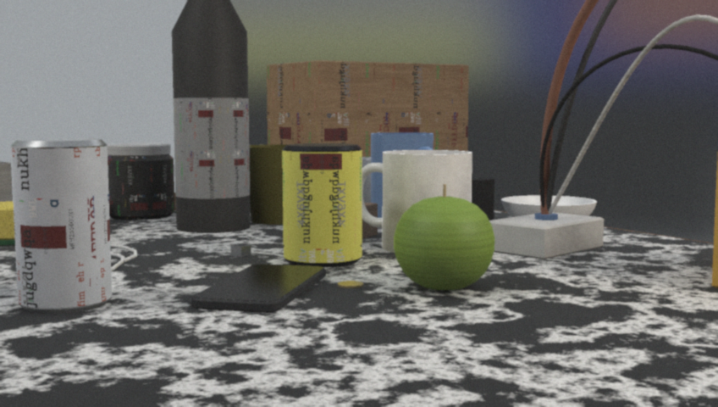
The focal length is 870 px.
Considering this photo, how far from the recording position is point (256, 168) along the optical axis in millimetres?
1061

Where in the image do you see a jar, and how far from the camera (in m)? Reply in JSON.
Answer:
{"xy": [140, 181], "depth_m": 1.106}

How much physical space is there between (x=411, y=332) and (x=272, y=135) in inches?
114.43

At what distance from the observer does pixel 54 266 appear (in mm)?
606

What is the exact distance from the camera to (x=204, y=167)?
99.4 centimetres

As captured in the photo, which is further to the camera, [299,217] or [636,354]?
[299,217]

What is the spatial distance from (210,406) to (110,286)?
0.248 metres

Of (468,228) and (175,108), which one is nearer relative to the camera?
(468,228)

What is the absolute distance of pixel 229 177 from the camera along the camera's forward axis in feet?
3.291

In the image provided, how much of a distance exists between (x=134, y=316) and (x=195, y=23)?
0.470 meters

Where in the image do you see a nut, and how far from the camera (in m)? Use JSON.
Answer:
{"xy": [240, 250], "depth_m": 0.843}

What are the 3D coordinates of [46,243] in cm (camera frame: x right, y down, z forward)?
(-21.8, 2.8, 60.4)

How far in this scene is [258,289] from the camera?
656mm

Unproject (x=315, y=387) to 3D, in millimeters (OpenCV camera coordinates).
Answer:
(-23, 96, 454)

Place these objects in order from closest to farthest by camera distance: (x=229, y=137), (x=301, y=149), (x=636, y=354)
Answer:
(x=636, y=354), (x=301, y=149), (x=229, y=137)

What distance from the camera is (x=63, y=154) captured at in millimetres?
600

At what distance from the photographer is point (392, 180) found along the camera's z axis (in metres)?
0.863

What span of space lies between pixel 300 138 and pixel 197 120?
224.8 centimetres

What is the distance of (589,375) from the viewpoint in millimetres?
473
